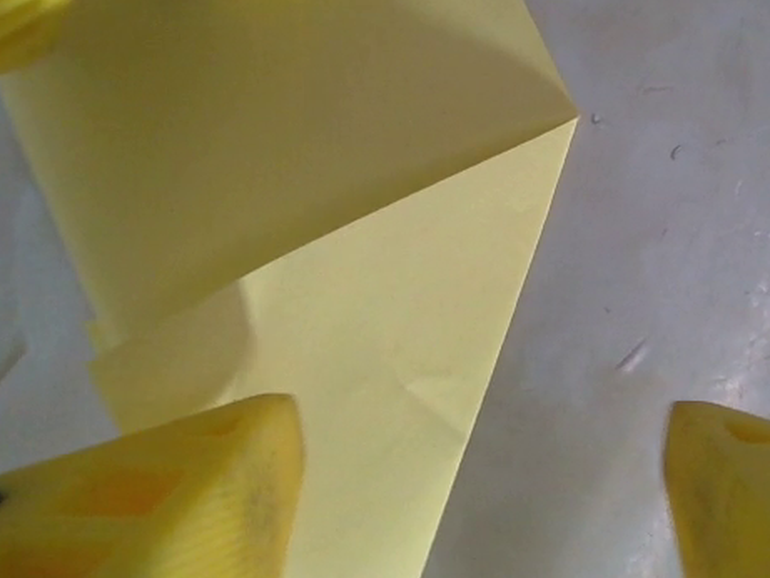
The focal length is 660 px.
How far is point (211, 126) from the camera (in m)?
0.127
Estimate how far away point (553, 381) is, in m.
0.128
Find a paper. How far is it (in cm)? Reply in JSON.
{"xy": [298, 149], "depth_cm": 12.7}
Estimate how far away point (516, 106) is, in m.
0.131
